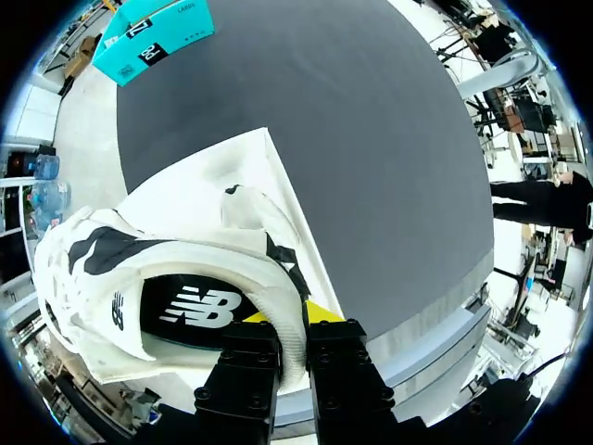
**How far back is the surface at 262,61 relative to the sneaker at pixel 140,269, as seen by the camera in centimeters? No need to be exact.**
Looks like 23 centimeters.

**How far back is the surface at 366,126 relative to the surface at 206,218, as seen by the camera in centimeters? No need to be exact.**
Looks like 5 centimeters.

**How far back is the surface at 437,243 relative to the surface at 148,137, as seen by the camera in centimeters? No need to be exact.**
Looks like 10 centimeters.

**What is the Euclidean distance between the sneaker at pixel 140,269 and the surface at 206,218 in centimeters? No need to be exact.**
approx 23 centimeters

**How much distance separates the camera from the surface at 375,244 in centimeters? No need to be exact.**
The surface at 375,244 sits about 38 centimeters away.

**How far does the camera sit from the surface at 354,112 in centimeters? No need to be exact.**
About 34 centimeters.

